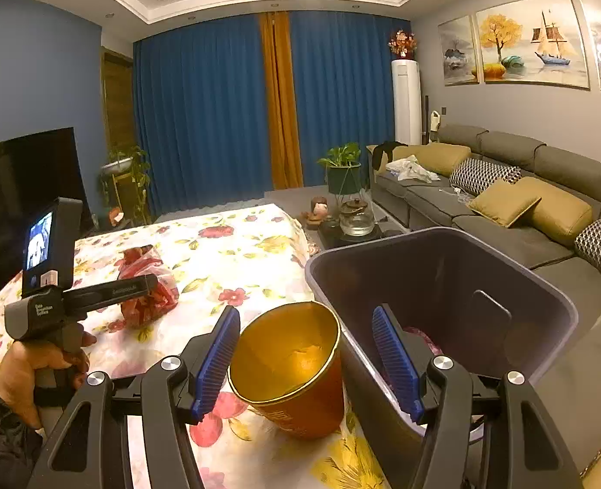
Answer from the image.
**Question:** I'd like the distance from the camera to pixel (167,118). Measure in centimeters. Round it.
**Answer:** 272

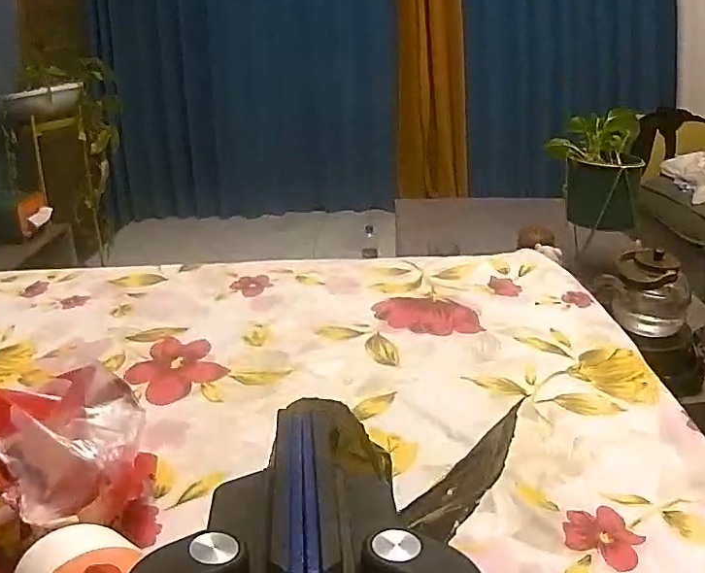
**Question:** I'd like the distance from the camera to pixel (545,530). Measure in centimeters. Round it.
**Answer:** 24

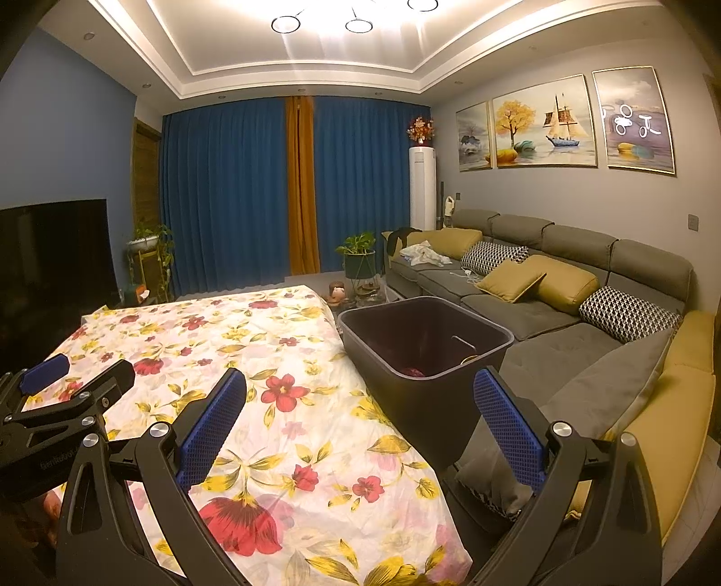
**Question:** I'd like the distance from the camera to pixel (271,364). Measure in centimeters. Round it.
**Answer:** 43

